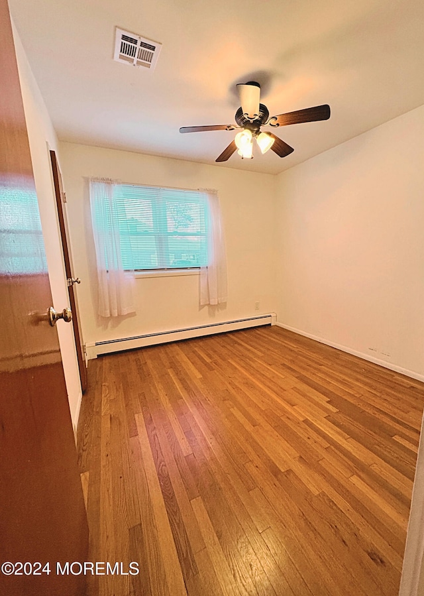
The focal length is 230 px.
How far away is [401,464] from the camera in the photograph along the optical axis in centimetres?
132

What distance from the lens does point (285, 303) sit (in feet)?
12.5

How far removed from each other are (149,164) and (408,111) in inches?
107

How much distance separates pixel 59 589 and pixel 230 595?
0.62 metres

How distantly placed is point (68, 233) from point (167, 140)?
1.48 m

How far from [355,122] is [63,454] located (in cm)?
329

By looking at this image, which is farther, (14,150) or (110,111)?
(110,111)

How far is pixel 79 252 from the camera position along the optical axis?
277 cm

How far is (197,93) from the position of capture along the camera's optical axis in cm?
182

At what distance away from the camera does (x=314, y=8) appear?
1216mm

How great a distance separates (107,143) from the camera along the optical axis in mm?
2623

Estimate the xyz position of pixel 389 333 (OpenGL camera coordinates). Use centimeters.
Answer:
(186, -37, -242)

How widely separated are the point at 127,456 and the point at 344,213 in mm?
3161

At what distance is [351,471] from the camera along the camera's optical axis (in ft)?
4.25

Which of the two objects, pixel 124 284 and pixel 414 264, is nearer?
pixel 414 264

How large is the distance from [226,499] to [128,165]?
3.33 m

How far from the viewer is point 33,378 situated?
59 centimetres

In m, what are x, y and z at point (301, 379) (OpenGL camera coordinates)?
(0.88, -0.79, -2.26)

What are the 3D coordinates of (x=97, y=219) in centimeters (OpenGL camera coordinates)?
(-134, 92, -271)

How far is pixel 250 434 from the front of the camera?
62.6 inches

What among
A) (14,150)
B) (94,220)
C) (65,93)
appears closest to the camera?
(14,150)

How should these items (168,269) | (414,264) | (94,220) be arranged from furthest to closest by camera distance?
(168,269) > (94,220) > (414,264)

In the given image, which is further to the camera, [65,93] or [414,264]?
[414,264]
